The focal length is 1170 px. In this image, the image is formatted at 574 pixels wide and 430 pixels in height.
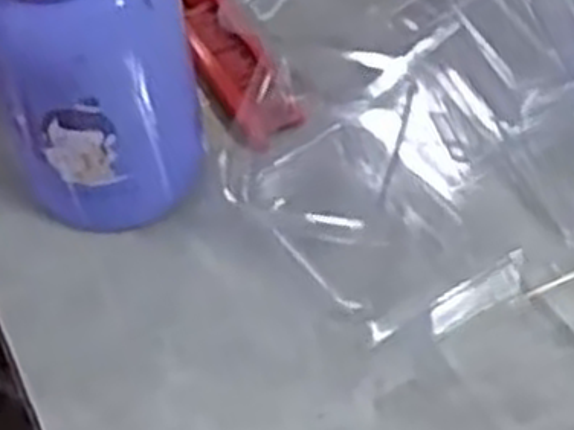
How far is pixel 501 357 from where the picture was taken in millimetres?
447

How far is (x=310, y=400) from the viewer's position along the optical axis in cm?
44.5

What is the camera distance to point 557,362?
44.5cm

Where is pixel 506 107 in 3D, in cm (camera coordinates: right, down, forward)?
(9.5, -4.7, 50.4)

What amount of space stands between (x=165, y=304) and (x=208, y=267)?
0.022 m

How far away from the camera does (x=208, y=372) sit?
1.479 ft

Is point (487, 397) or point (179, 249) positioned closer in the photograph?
point (487, 397)

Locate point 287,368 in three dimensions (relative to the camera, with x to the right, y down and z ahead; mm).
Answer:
(1, 58, 452)

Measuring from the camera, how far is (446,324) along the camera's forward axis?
45.8 centimetres

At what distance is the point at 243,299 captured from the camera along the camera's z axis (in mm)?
466

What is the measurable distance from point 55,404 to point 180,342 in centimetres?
5.2

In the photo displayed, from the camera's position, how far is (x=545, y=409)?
0.432 m

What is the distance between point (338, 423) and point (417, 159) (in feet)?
0.383

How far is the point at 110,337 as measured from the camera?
46.1cm

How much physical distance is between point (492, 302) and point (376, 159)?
0.078 metres

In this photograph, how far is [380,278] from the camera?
1.533ft

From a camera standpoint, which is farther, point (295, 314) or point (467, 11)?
point (467, 11)

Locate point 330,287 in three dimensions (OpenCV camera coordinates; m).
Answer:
(0.017, 0.029, 0.468)

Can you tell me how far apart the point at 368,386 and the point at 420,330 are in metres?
0.031

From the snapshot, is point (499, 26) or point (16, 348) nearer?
point (16, 348)

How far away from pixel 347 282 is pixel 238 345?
50 millimetres
